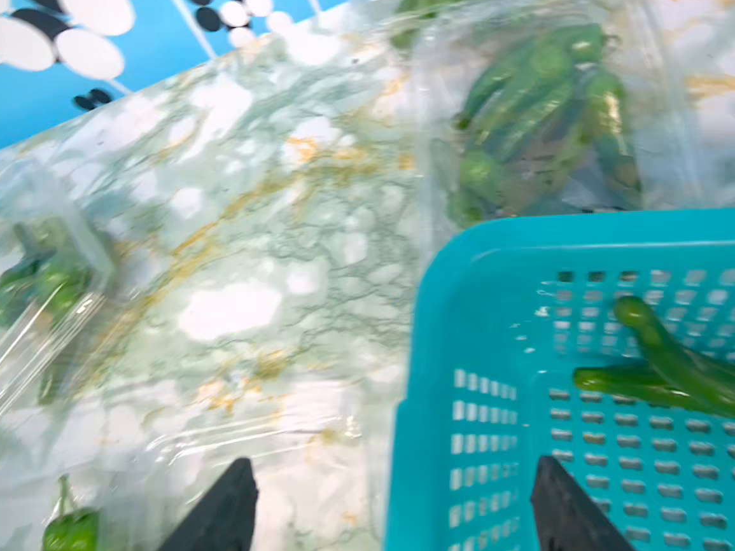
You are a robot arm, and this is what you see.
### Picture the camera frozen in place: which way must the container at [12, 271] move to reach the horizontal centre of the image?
Right

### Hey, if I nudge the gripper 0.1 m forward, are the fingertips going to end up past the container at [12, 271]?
Nope

